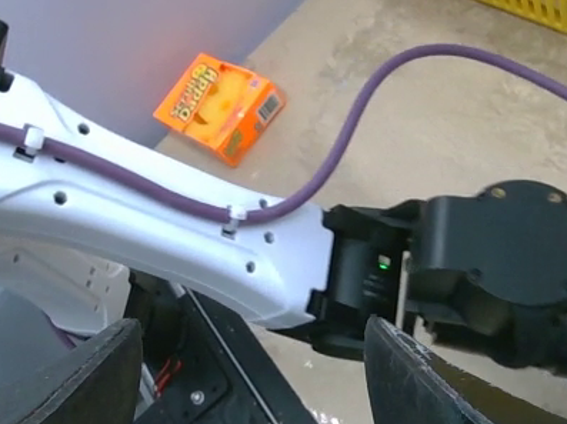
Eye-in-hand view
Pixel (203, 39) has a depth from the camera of 0.74 meters.
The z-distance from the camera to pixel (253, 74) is 0.68 meters.
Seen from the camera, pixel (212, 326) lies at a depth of 0.59 meters.
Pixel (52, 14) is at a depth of 0.62 meters.
